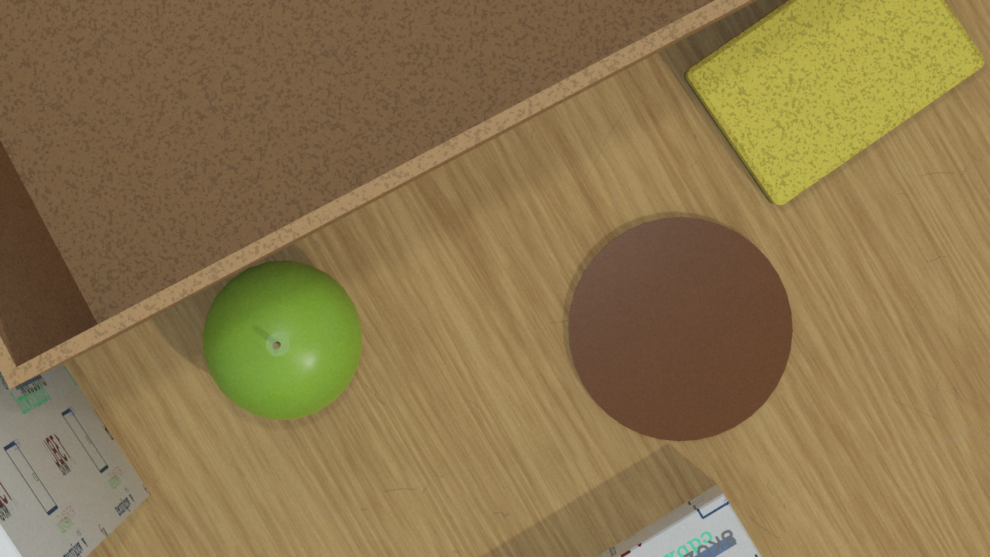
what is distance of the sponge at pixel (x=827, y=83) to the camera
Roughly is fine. Approx. 122 centimeters
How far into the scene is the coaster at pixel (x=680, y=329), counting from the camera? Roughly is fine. Approx. 124 centimeters
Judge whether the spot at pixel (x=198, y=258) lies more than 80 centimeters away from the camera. Yes
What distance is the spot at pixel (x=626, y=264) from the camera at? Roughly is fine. Approx. 124 centimeters
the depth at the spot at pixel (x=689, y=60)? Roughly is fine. Approx. 124 centimeters
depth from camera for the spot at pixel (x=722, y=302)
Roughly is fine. Approx. 124 centimeters
